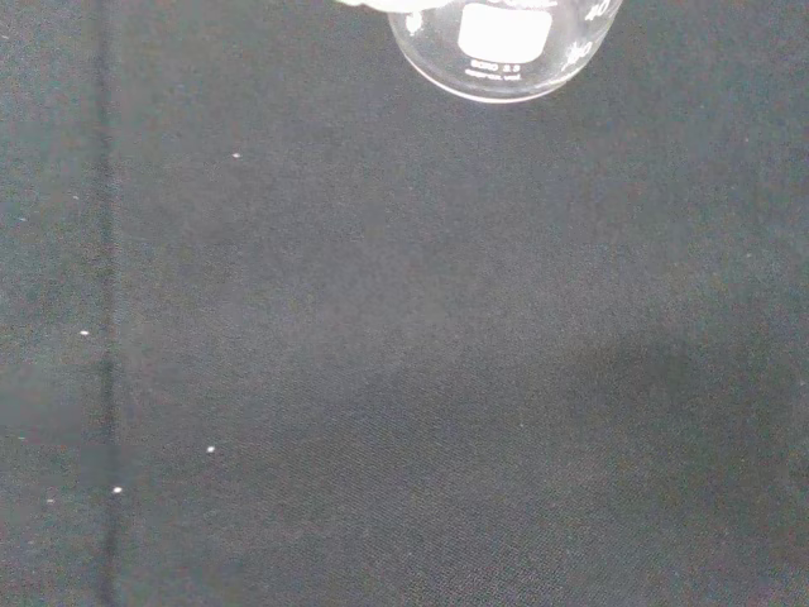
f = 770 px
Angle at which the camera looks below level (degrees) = 64
